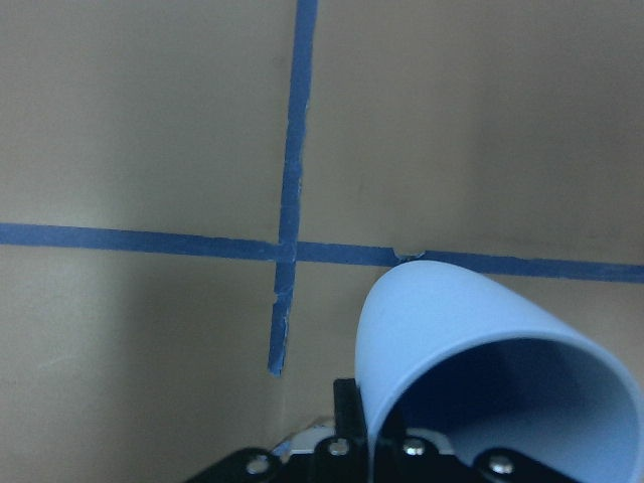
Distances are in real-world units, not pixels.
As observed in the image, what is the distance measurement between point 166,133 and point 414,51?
127 mm

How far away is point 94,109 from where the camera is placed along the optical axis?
21.9 centimetres

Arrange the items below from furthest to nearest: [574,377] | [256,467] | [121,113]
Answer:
[121,113] → [574,377] → [256,467]

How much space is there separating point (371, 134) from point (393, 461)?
0.161 metres

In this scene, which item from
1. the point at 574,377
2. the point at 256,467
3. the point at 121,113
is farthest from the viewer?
the point at 121,113

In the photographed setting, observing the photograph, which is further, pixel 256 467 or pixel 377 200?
pixel 377 200

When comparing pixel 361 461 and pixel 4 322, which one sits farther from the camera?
pixel 4 322

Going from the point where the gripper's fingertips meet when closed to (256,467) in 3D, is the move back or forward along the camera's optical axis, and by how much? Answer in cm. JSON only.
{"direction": "back", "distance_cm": 5.7}

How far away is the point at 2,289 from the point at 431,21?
24.4 centimetres

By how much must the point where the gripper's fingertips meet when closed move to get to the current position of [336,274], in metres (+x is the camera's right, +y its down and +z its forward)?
(-0.006, -0.042, 0.075)

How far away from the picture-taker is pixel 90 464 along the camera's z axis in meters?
0.234

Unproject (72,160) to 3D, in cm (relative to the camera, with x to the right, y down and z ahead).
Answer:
(-11.9, -3.9, 22.1)

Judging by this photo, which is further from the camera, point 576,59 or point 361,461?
point 576,59

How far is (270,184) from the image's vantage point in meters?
0.229

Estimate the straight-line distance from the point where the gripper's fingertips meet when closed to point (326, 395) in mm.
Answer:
84

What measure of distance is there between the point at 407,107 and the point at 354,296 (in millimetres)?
98

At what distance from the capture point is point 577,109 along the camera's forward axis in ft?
0.782

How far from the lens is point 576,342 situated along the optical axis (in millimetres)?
157

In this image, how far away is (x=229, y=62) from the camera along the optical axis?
223mm

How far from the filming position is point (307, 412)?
9.46 inches

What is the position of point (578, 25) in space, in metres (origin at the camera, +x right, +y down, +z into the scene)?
(0.128, -0.110, 0.235)

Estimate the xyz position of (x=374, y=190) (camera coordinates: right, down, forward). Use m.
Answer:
(0.025, -0.026, 0.234)

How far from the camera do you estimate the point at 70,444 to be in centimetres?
23.2

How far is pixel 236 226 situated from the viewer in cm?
22.9

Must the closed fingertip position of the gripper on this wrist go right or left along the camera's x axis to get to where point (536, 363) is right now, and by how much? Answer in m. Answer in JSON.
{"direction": "right", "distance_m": 0.072}

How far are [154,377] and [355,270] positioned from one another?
0.114 meters

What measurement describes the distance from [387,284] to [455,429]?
0.218ft
